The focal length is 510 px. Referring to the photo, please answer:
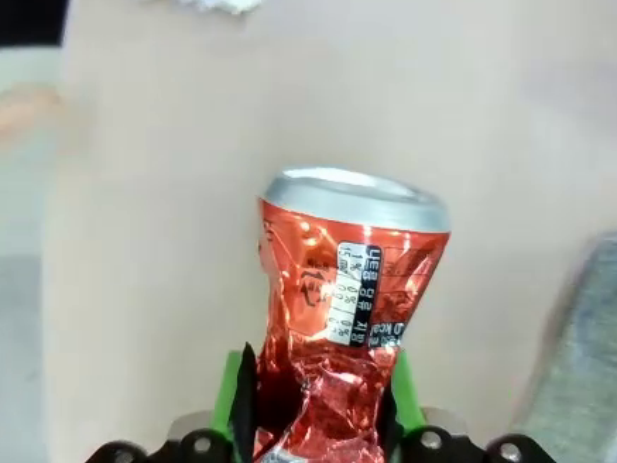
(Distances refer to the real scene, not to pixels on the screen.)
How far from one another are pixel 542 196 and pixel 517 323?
6.5 centimetres

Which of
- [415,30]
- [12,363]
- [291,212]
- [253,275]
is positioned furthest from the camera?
[12,363]

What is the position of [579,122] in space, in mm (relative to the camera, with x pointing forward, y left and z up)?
(215, -128, 52)

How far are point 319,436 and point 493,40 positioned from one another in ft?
0.594

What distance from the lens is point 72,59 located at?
0.217 meters

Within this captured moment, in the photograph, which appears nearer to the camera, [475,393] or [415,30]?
[415,30]

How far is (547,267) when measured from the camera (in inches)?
9.16

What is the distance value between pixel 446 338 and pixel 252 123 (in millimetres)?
138

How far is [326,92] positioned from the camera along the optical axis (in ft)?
0.716

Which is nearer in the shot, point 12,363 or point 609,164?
point 609,164

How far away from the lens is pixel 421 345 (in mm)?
245

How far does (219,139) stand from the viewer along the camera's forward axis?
0.225 m

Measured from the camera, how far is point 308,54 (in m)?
0.214

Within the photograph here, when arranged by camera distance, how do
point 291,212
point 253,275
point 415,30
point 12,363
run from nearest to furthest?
point 291,212 → point 415,30 → point 253,275 → point 12,363

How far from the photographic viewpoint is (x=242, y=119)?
222mm

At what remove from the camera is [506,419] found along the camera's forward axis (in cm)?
25.3

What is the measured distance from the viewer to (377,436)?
4.97 inches

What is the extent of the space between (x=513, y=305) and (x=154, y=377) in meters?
0.188

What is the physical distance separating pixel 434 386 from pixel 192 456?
178mm

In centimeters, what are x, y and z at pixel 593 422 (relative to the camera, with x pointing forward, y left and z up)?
(18.8, -12.5, -8.2)

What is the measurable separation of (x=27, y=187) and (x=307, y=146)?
1.169 meters

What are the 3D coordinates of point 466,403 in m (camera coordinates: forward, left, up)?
(0.251, -0.084, -0.090)

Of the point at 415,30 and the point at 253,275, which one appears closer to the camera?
the point at 415,30
